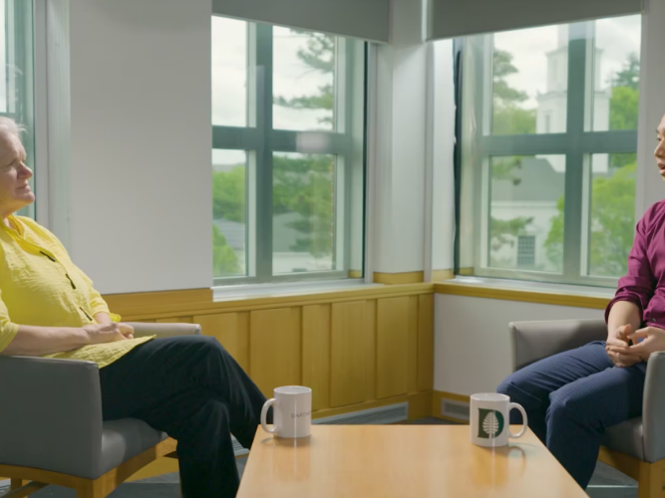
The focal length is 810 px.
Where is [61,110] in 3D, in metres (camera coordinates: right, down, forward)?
(-0.95, -0.49, 2.85)

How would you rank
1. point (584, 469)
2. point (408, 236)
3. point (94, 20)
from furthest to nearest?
point (408, 236) > point (94, 20) > point (584, 469)

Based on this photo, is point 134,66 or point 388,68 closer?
point 134,66

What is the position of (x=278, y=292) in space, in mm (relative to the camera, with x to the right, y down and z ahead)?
(-235, 189, 3524)

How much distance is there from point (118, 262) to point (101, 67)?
691mm

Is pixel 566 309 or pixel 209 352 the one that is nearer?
pixel 209 352

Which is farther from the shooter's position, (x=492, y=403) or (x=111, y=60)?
(x=111, y=60)

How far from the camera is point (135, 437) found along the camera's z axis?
2020 mm

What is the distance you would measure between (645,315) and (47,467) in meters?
1.72

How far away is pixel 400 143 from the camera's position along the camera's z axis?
388 centimetres

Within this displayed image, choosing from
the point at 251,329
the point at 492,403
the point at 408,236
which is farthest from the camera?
the point at 408,236

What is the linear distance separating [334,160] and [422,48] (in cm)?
71

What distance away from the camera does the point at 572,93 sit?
12.0 ft

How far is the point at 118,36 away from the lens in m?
2.88

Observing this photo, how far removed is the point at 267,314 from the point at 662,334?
1667 mm

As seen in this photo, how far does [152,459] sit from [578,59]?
2585 millimetres

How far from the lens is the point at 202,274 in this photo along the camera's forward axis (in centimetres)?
316

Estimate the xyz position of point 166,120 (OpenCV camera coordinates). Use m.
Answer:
(-0.62, -0.48, 3.02)

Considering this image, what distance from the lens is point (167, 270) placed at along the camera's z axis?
305 centimetres

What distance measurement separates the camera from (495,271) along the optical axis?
3.98 metres

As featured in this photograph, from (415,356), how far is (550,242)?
850mm

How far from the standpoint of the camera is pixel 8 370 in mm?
1887

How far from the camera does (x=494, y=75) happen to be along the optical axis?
3.93 m
